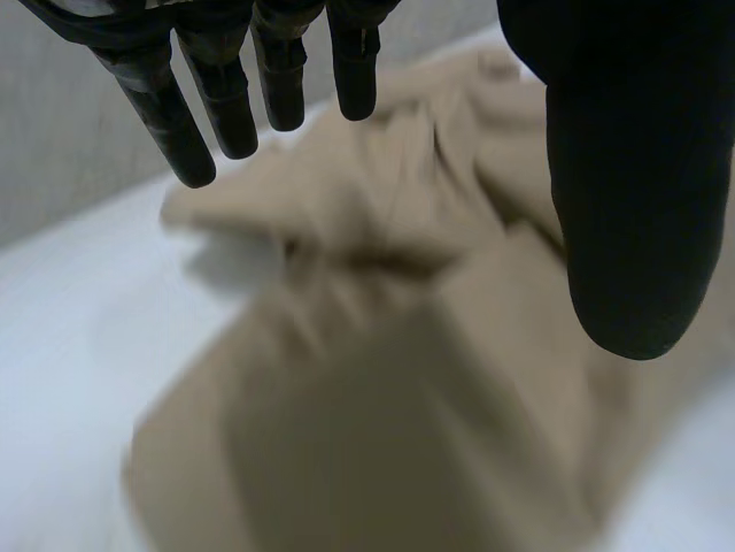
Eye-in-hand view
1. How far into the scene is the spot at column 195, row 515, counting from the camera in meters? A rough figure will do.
0.19
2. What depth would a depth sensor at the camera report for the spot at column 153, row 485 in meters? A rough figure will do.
0.21
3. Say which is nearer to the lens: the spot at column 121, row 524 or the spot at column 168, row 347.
spot at column 121, row 524
